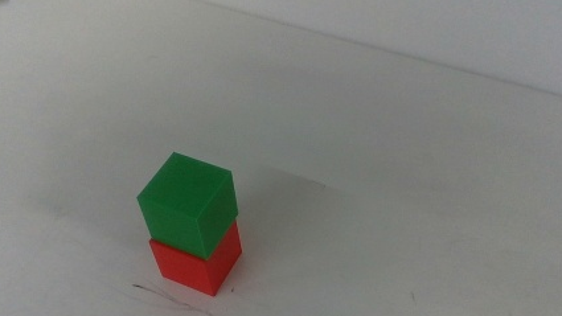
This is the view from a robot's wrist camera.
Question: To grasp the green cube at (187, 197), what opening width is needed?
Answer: 71 millimeters

